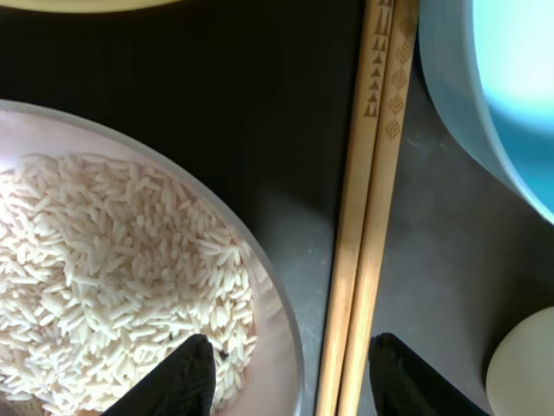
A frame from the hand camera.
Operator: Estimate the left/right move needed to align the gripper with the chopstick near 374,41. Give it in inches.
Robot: 1.0 in right
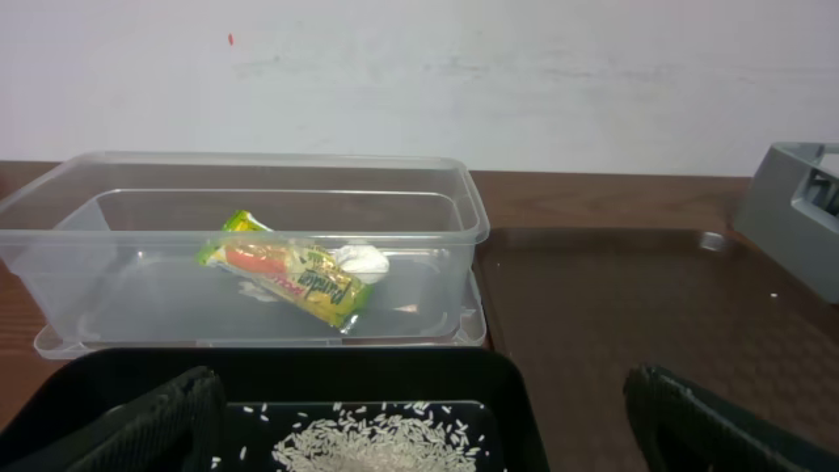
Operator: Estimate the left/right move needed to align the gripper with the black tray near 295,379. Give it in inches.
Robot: 3.2 in left
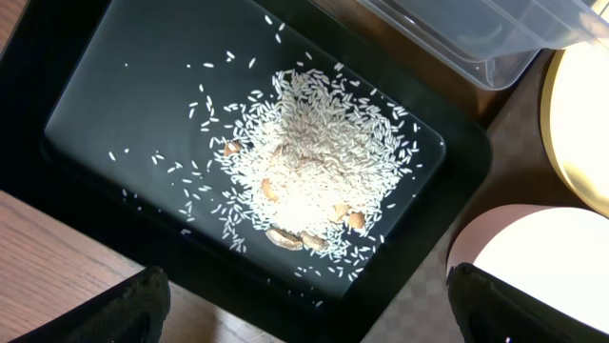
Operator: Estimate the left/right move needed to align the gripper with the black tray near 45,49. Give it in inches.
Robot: 6.0 in left
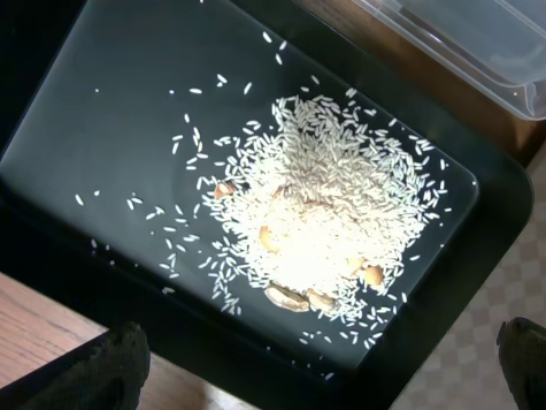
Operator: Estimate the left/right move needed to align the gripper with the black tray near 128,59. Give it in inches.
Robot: 4.2 in left
